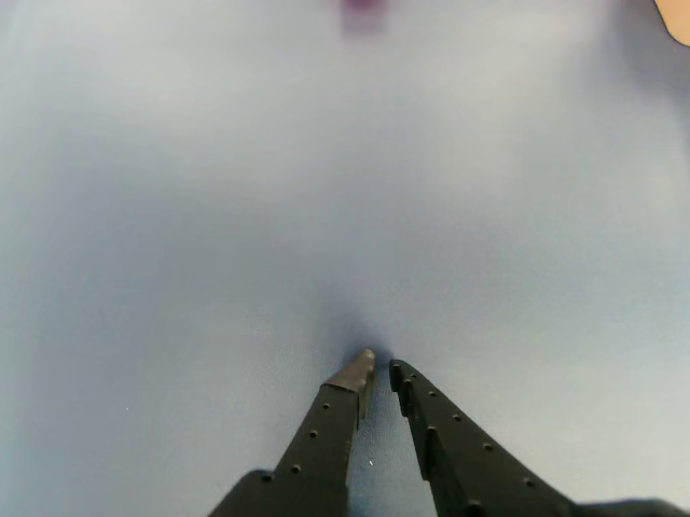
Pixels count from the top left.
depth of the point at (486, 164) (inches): 5.0
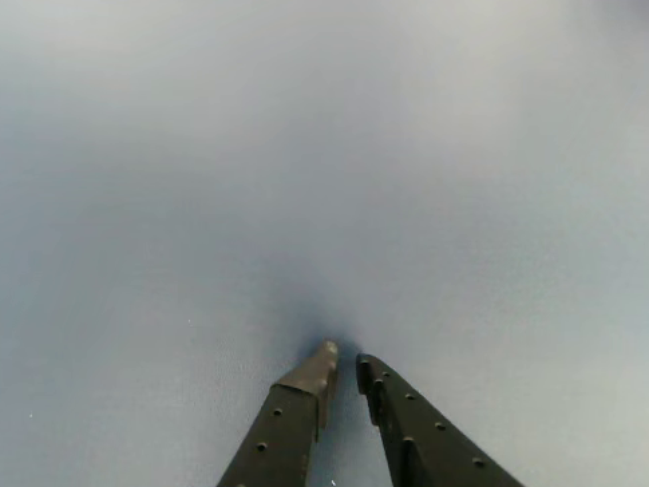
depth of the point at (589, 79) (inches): 5.3
